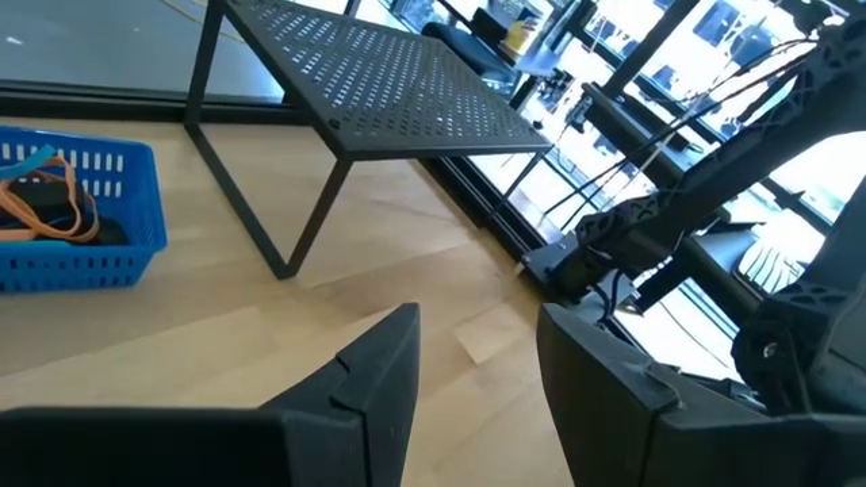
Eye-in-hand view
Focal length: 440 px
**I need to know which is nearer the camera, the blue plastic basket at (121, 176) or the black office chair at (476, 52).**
the blue plastic basket

